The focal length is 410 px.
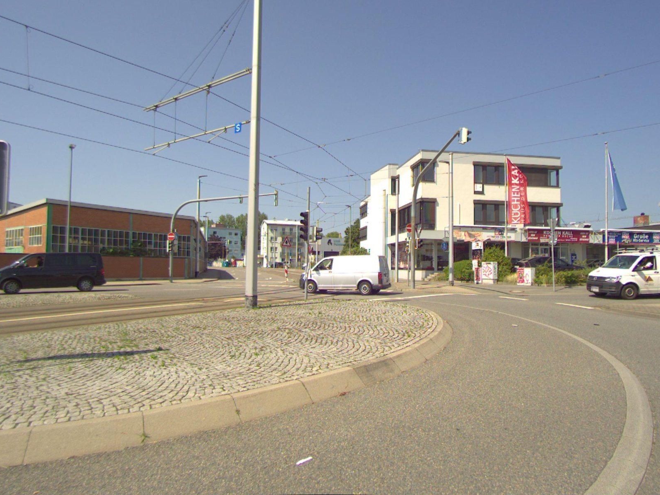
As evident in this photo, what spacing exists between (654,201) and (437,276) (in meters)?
48.8

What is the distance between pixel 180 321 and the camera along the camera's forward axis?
9.07 metres

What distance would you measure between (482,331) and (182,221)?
34.9 metres

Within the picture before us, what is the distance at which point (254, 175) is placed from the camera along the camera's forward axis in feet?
40.3

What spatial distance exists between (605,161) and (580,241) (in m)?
17.5

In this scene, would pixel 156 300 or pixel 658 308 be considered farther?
pixel 156 300

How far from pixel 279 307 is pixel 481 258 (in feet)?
67.1

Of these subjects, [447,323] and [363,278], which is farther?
[363,278]

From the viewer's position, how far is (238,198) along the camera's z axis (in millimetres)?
31452

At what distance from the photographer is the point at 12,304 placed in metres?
13.7

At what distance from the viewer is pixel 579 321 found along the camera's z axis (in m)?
10.2

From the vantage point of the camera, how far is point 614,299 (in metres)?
16.4

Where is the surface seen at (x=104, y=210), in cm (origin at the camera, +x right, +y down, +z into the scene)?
(-1808, -282, 3247)

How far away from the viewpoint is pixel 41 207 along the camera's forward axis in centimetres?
2967

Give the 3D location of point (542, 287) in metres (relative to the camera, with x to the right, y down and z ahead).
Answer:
(11.12, 2.03, 21.33)

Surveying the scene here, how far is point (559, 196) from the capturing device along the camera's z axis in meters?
39.2

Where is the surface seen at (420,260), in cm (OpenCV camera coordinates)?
(917, 121, 4094)

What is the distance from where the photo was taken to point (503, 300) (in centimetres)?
1588

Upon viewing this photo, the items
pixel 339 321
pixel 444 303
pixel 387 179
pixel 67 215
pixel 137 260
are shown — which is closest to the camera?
pixel 339 321

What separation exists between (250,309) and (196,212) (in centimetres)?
3127

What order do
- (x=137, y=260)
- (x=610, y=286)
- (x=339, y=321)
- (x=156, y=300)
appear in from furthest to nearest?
(x=137, y=260) → (x=610, y=286) → (x=156, y=300) → (x=339, y=321)

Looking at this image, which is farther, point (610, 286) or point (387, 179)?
point (387, 179)

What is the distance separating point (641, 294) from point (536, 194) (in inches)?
900
